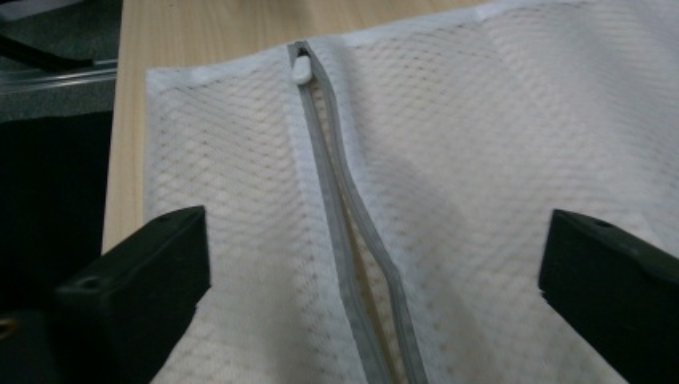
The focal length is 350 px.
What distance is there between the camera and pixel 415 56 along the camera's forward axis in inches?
7.77

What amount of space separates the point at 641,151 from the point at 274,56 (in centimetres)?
19.3

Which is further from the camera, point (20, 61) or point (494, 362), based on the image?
point (20, 61)

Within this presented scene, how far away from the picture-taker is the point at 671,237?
0.145 meters

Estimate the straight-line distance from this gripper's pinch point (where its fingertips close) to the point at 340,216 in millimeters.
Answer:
36

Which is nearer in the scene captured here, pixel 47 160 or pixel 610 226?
pixel 610 226

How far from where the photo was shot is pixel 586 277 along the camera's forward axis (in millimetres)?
78

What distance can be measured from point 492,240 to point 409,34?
0.131 metres

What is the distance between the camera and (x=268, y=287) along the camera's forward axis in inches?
5.36

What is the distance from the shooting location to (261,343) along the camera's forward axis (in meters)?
0.128

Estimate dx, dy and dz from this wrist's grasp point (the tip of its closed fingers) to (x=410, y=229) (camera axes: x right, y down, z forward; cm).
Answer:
(2.1, 0.9, 3.3)

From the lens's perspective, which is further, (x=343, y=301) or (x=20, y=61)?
(x=20, y=61)

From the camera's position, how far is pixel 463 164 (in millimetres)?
165

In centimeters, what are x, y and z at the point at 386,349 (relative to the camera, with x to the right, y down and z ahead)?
(1.7, 5.8, 12.7)

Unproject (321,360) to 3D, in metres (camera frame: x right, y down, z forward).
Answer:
(-0.006, 0.060, 0.124)

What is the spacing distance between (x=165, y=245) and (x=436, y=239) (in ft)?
0.352

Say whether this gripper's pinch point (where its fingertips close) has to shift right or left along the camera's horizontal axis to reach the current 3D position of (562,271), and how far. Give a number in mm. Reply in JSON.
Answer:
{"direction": "right", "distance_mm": 46}

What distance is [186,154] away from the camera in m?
0.167

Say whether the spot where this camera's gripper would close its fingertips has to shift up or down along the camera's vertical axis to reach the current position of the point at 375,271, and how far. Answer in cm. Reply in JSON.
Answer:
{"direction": "down", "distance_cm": 2.5}

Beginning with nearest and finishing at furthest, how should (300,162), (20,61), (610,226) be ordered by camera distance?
(610,226)
(300,162)
(20,61)

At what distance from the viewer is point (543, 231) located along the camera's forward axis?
14.9cm

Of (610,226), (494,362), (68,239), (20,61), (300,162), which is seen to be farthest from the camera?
(20,61)

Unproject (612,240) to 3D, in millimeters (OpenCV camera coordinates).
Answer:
(57, 10, 73)

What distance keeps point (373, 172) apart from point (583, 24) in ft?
0.553

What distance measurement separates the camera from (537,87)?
186mm

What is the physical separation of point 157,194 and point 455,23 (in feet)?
0.630

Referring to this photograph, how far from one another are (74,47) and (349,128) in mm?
1281
